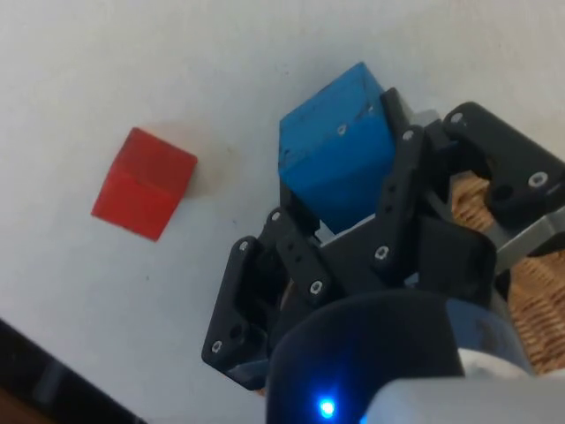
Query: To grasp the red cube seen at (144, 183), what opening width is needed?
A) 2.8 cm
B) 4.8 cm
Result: B
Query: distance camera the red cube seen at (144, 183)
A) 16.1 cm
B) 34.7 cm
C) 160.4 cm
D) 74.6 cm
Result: B
